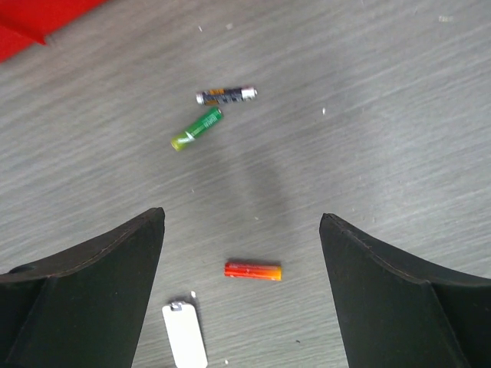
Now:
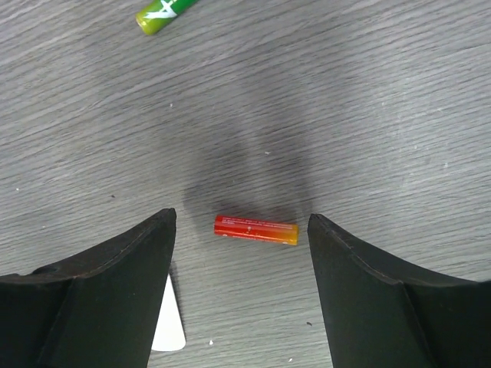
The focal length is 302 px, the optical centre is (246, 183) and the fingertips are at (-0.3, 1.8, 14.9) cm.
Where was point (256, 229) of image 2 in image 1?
[253, 270]
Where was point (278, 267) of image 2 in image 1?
[271, 298]
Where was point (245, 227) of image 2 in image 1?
[245, 269]
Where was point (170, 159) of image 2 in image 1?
[193, 226]
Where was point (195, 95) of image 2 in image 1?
[208, 184]
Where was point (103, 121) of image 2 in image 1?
[148, 203]
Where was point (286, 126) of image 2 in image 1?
[270, 200]
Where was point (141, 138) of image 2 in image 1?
[173, 213]
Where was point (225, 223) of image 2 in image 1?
[232, 267]
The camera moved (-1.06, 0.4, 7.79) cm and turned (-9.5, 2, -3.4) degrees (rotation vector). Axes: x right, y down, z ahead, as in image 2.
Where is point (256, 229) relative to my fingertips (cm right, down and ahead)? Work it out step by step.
In image 1: (253, 270)
Lens distortion: small
Corrected for the turn = (253, 270) rotated by (9.5, -2, 3.4) degrees = (239, 218)
Shift in x = 239 - 256 = -17 px
Pixels from centre = 239 - 246 = -7 px
Depth = (focal length * move right - pixels from centre * move ahead) / shift = (302 * (-1.06) - (-7) * 7.79) / (-17) = (-320.12 - (-54.53)) / (-17) = -265.59 / (-17) = 15.6 cm
Right of the camera = (x - centre x) * depth / focal length = (256 - 246) * 15.6 / 302 = 0.5 cm
Down from the camera = (y - centre y) * depth / focal length = (229 - 183) * 15.6 / 302 = 2.4 cm
From the fingertips = (right, down, depth) - fingertips = (0.5, 2.4, 15.6) - (-0.3, 1.8, 14.9) = (0.8, 0.6, 0.7) cm
Between the fingers? yes
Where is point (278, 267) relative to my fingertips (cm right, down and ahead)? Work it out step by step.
In image 1: (271, 298)
Lens distortion: small
Corrected for the turn = (271, 298) rotated by (9.5, -2, 3.4) degrees = (254, 244)
Shift in x = 254 - 278 = -24 px
Pixels from centre = 254 - 246 = 8 px
Depth = (focal length * move right - pixels from centre * move ahead) / shift = (302 * (-1.06) - 8 * 7.79) / (-24) = (-320.12 - 62.32) / (-24) = -382.44 / (-24) = 15.9 cm
Right of the camera = (x - centre x) * depth / focal length = (278 - 246) * 15.9 / 302 = 1.7 cm
Down from the camera = (y - centre y) * depth / focal length = (267 - 183) * 15.9 / 302 = 4.4 cm
From the fingertips = (right, down, depth) - fingertips = (1.7, 4.4, 15.9) - (-0.3, 1.8, 14.9) = (2.0, 2.6, 1.0) cm
Between the fingers? no
